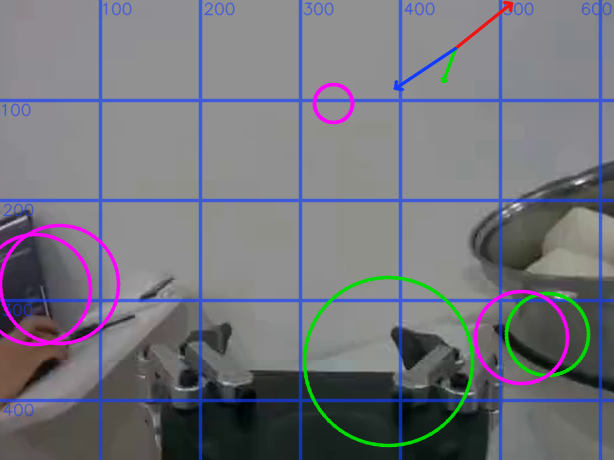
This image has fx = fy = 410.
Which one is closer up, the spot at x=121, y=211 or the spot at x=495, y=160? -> The spot at x=495, y=160.
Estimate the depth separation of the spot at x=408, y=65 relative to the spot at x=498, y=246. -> 230 mm.
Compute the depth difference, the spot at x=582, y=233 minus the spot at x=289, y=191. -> -322 mm.
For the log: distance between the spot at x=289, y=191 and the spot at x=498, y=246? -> 378 mm.
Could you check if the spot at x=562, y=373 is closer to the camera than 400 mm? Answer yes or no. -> Yes.
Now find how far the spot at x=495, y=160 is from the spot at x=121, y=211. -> 650 mm.
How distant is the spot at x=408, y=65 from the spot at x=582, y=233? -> 368 mm.
